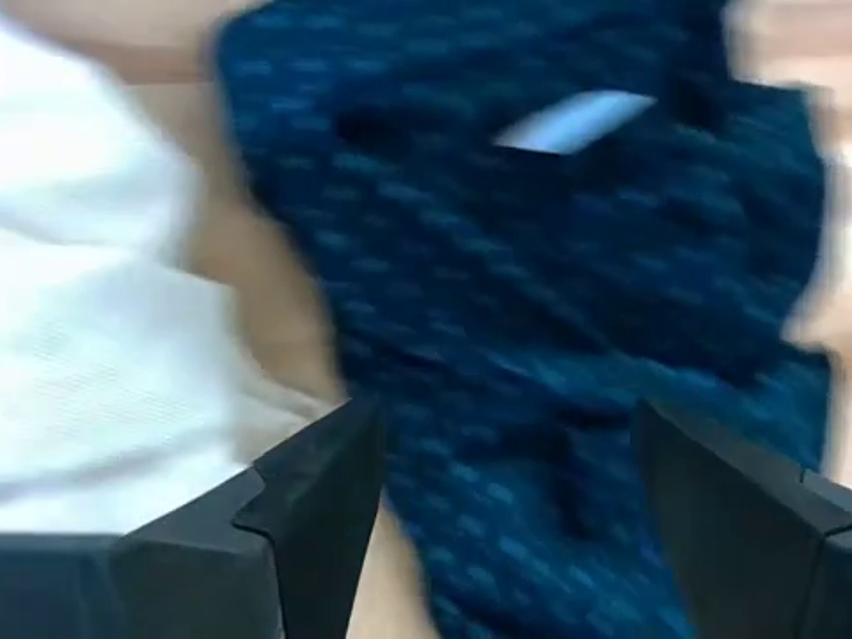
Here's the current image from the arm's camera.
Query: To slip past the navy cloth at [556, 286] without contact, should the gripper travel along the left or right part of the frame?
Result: left
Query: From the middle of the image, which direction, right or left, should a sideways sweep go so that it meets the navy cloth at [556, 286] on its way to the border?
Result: right
